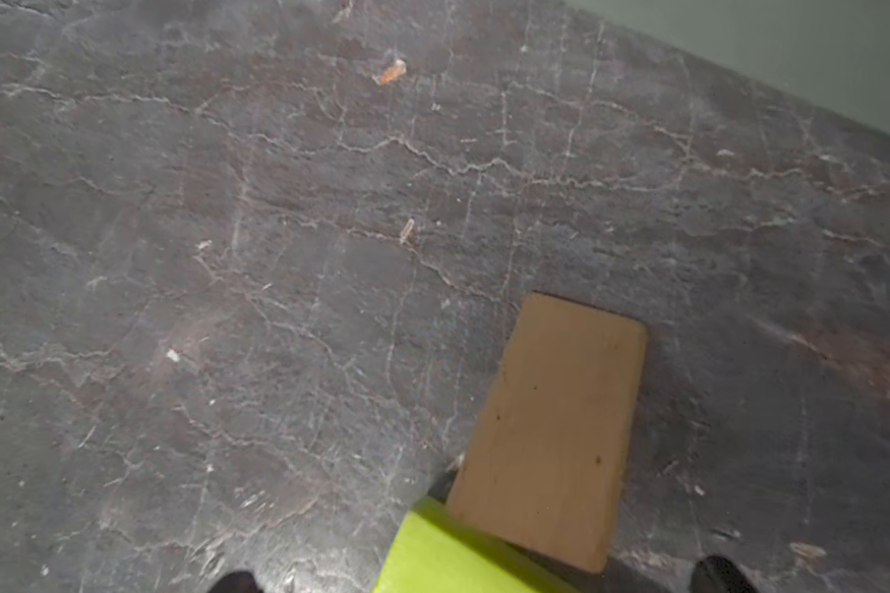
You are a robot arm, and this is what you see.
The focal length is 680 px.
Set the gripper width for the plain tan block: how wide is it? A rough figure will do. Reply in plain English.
I'd put it at 31 mm.
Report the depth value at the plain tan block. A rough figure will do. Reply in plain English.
I'd estimate 142 mm.
